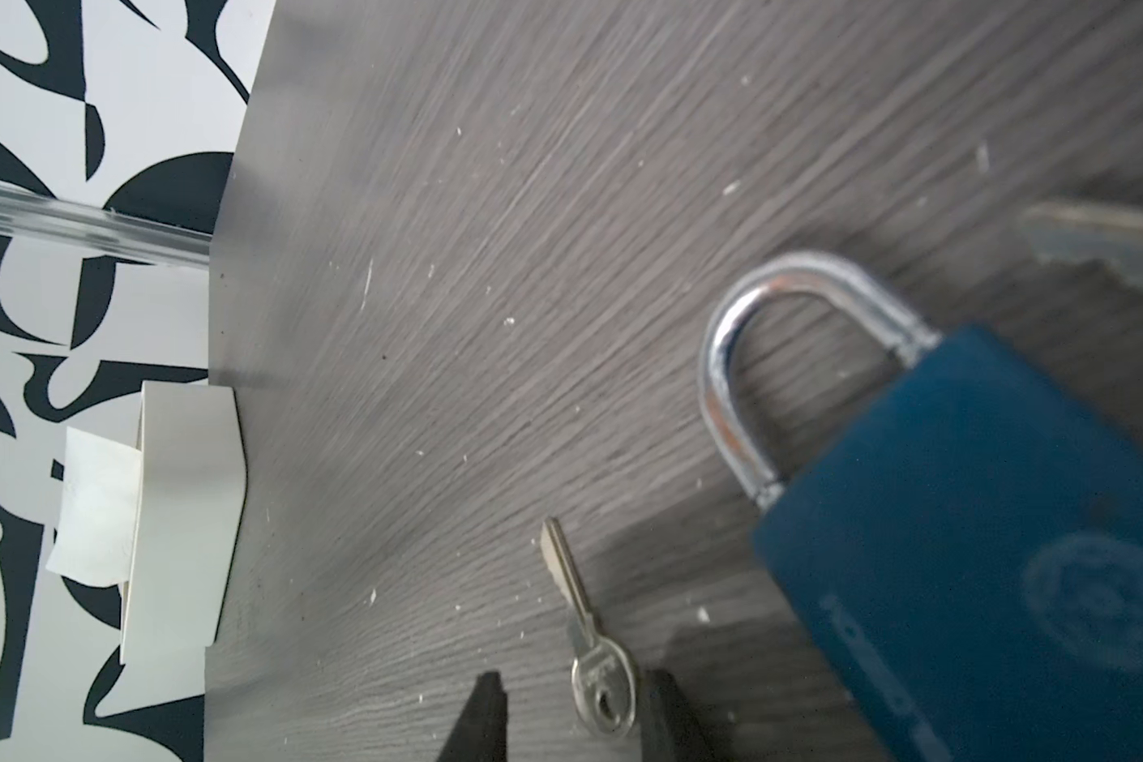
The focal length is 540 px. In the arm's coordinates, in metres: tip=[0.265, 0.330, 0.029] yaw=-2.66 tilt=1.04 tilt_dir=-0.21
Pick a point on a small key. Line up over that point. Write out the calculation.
Small key: pixel (603, 676)
Where the gripper would land: (630, 678)
Error right in the image ≈ -0.008 m
Error up in the image ≈ -0.002 m
Image right, in the arm's axes = (cos(yaw), sin(yaw)) = (cos(-2.66), sin(-2.66)) = (-0.886, -0.463)
Image up, in the arm's axes = (-sin(yaw), cos(yaw)) = (0.463, -0.886)
Move = error right · image right + error up · image up = -0.008 · (-0.886, -0.463) + (-0.002) · (0.463, -0.886) = (0.006, 0.005) m
Goal = tip + move = (0.265, 0.330) + (0.006, 0.005) = (0.271, 0.335) m
Distance to move = √(0.006² + 0.005²) = 0.008 m
Lined up before moving (within 0.02 m)? 0.008 < 0.02, so yes
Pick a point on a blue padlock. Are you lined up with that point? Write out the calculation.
Blue padlock: pixel (1046, 618)
Where the gripper would land: (630, 678)
Error right in the image ≈ 0.065 m
Error up in the image ≈ 0.025 m
Image right, in the arm's axes = (cos(yaw), sin(yaw)) = (cos(-2.66), sin(-2.66)) = (-0.886, -0.463)
Image up, in the arm's axes = (-sin(yaw), cos(yaw)) = (0.463, -0.886)
Move = error right · image right + error up · image up = 0.065 · (-0.886, -0.463) + 0.025 · (0.463, -0.886) = (-0.046, -0.052) m
Goal = tip + move = (0.265, 0.330) + (-0.046, -0.052) = (0.219, 0.278) m
Distance to move = √((-0.046)² + (-0.052)²) = 0.069 m
Lined up (within 0.02 m)? 0.069 ≥ 0.02, so no
